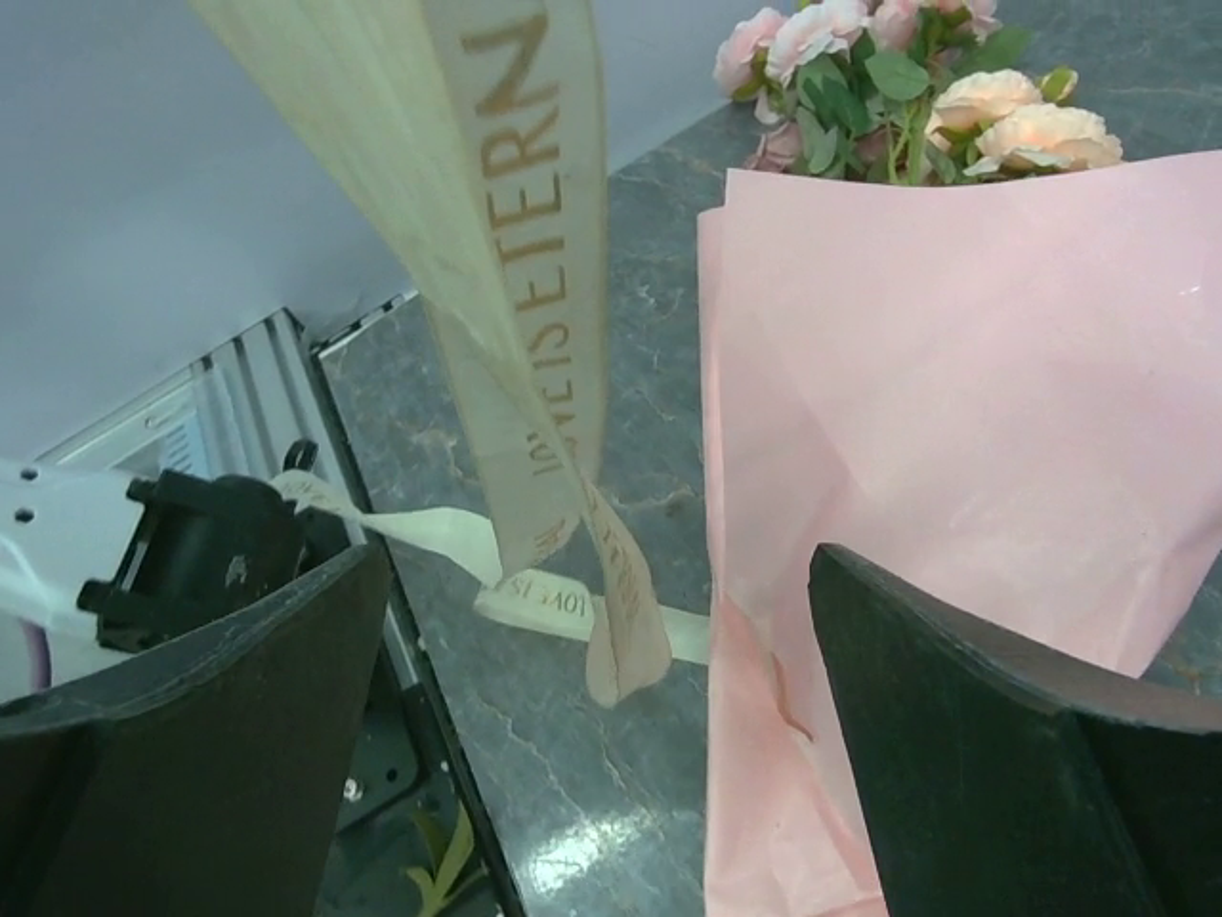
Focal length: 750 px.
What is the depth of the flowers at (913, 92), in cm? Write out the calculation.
Real size ≈ 22.7 cm
Endpoints: (728, 92), (1072, 92)
Apparent size = 1072 - 728 = 344 px
Distance from the camera = focal length × real size / apparent size = 750 × 22.7 / 344 = 49.5 cm
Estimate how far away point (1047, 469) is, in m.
0.267
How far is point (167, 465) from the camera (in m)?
0.557
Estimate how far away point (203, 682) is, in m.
0.083
